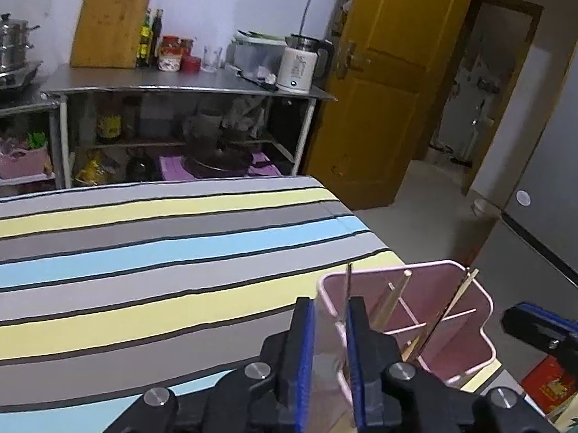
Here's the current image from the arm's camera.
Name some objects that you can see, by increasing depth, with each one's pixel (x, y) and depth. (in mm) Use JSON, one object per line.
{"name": "chopstick", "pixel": [413, 351], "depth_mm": 234}
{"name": "chopstick", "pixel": [380, 314], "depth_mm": 265}
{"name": "white electric kettle", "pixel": [305, 59], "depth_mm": 1195}
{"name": "clear plastic container", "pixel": [249, 53], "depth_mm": 1298}

